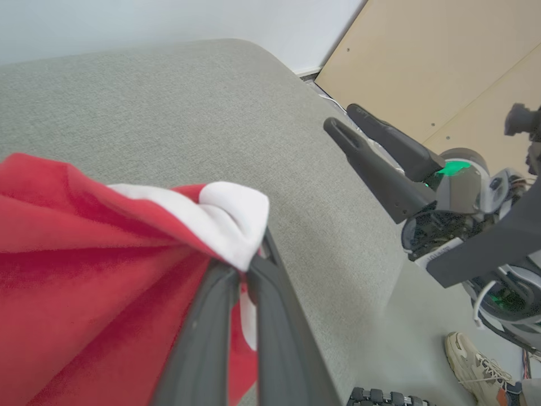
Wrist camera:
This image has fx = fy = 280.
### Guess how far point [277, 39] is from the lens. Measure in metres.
About 0.787 metres

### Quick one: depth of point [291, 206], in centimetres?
About 33.0 centimetres

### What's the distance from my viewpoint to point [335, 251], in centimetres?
About 33.6 centimetres

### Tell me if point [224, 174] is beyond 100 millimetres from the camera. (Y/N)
Y

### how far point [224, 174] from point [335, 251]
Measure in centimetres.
About 15.7 centimetres

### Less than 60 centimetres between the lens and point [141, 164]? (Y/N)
Y

